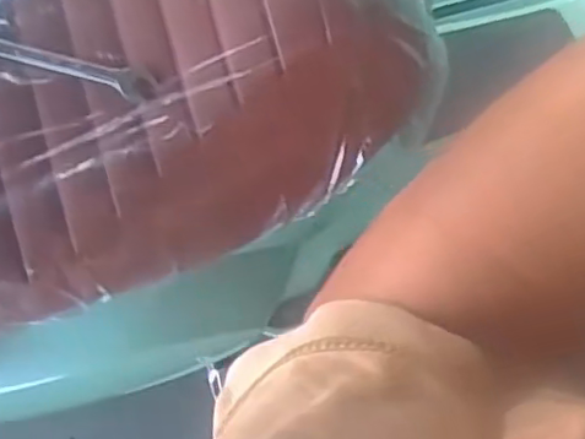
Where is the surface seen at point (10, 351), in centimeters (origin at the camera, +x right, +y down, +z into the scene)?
(-22.6, 10.6, 59.6)

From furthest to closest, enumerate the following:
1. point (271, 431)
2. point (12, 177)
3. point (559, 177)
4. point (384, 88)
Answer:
point (384, 88) → point (12, 177) → point (559, 177) → point (271, 431)

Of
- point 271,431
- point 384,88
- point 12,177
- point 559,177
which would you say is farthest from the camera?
point 384,88

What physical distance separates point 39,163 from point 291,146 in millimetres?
181

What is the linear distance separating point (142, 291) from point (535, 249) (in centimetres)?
41.4

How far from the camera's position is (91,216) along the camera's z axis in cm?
52.1

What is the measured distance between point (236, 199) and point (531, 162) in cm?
36.4

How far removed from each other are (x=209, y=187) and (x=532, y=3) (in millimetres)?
562

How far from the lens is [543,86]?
8.72 inches

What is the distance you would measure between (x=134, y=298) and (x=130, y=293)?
0.01 metres

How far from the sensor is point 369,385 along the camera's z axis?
0.629 feet

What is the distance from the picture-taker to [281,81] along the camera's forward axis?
0.53 meters

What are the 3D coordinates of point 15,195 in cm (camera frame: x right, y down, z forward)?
(-19.0, -1.6, 51.1)

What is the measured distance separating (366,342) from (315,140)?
372 mm

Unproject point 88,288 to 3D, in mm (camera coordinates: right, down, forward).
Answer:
(-146, 50, 534)

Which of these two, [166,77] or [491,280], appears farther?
[166,77]

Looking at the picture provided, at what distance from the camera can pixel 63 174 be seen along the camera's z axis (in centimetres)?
51.1

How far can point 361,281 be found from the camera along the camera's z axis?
0.752 ft

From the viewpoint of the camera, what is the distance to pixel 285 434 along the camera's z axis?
0.18m

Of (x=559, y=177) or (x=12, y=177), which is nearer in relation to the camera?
(x=559, y=177)

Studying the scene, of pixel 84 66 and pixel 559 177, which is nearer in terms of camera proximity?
pixel 559 177

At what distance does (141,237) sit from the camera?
53.6 centimetres

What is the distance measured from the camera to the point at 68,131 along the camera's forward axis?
51.9 centimetres
